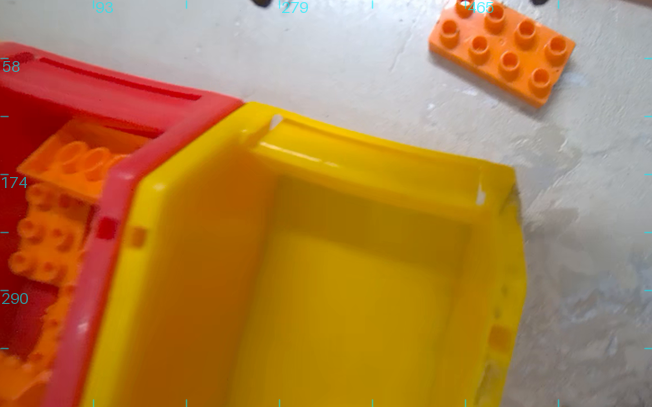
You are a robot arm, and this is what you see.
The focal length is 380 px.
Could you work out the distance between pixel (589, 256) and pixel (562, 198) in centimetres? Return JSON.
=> {"answer_cm": 2.9}
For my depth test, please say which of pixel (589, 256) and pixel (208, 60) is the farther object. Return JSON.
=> {"answer": "pixel (208, 60)"}
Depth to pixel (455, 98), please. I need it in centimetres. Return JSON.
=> {"answer_cm": 18.3}
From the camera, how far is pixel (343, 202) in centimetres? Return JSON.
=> {"answer_cm": 19.2}
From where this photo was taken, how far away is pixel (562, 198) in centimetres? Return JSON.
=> {"answer_cm": 16.6}
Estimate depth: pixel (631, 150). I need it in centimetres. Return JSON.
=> {"answer_cm": 15.8}
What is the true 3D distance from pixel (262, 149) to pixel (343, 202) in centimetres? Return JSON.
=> {"answer_cm": 5.1}
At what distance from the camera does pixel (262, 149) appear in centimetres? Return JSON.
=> {"answer_cm": 15.9}
